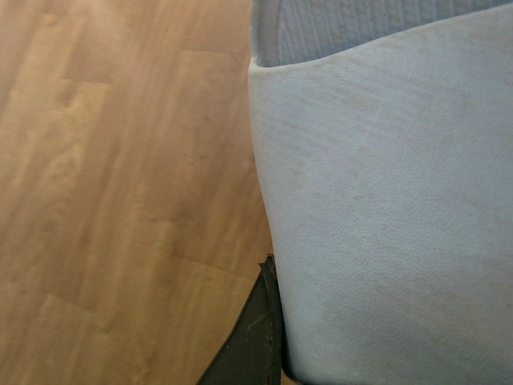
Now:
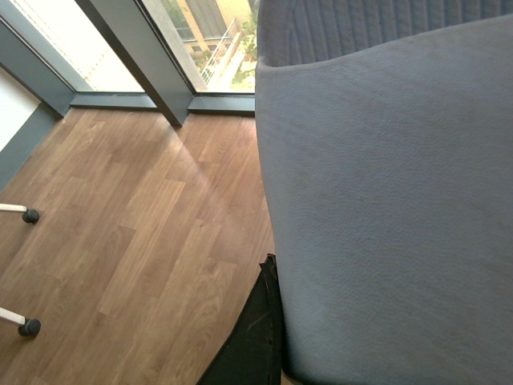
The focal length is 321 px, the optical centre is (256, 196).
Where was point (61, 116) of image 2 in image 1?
out of view
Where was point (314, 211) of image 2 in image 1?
moved
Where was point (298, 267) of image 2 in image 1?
moved
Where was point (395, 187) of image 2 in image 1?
moved
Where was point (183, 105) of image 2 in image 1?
out of view
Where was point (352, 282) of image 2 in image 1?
moved
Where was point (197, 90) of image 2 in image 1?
out of view
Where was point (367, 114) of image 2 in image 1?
moved
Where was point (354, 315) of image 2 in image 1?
moved
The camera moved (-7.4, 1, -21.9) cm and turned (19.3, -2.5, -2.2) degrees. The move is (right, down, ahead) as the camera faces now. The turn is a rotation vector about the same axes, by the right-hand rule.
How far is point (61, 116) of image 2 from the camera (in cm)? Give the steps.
In image 1: out of view, so can't triangulate
Estimated depth ≈ 159.0 cm
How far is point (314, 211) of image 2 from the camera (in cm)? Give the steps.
In image 1: it moved, so can't triangulate
Estimated depth ≈ 7.2 cm
